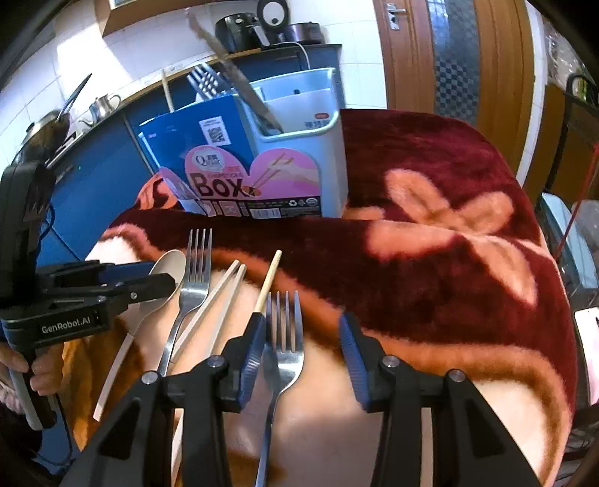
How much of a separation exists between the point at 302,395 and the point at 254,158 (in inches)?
5.94

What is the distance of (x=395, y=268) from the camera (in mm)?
137

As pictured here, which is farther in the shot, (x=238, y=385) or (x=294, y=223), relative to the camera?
(x=294, y=223)

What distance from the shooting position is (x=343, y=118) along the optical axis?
337 mm

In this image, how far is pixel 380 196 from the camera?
0.673 ft

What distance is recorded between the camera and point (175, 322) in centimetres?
14.3

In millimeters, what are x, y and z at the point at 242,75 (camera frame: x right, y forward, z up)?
(-33, 98, 107)

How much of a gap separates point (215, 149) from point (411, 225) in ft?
0.512

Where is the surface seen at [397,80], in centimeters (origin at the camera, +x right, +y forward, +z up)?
(54.3, 90.7, 100.6)

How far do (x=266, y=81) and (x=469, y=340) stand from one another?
240mm

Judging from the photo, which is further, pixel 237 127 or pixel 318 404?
pixel 237 127

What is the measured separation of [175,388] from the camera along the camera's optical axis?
0.063 metres

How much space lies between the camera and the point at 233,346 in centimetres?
8.6

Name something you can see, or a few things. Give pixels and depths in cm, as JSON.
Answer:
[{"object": "smaller fork", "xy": [284, 337], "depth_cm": 12.3}, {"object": "blanket", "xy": [430, 262], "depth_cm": 13.3}]

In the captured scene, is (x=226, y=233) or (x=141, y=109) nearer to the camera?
(x=226, y=233)

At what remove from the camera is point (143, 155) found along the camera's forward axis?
0.548 m

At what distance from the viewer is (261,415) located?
0.098 metres

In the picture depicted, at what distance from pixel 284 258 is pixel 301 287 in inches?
1.11
